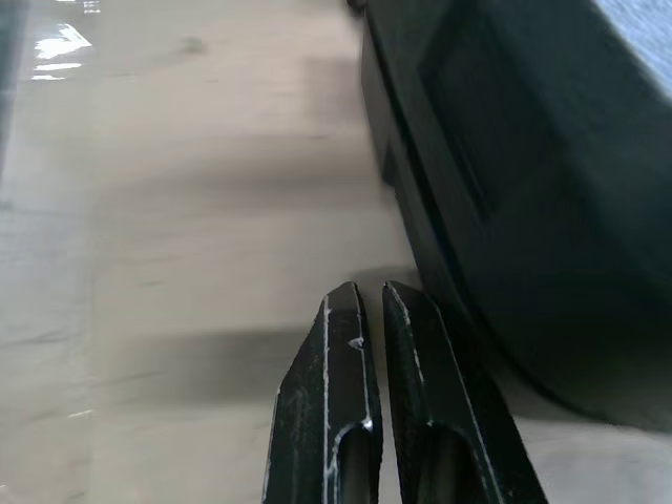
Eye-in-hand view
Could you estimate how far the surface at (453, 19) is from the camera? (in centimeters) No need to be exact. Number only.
7
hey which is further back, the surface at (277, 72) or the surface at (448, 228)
surface at (277, 72)
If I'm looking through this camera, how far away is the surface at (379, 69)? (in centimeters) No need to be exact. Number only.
10
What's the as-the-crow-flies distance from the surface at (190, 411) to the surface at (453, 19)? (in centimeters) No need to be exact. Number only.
9
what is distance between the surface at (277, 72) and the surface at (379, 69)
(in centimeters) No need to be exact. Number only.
4
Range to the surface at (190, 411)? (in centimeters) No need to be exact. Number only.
8
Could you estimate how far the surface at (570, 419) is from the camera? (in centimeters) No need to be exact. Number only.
8
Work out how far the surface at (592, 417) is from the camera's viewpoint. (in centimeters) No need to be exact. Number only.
7
